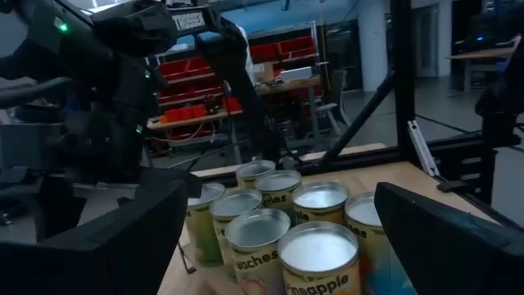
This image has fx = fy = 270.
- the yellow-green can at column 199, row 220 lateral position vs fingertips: left: 9.6 centimetres
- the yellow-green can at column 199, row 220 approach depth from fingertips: 20.1 centimetres
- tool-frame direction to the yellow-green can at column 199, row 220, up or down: down
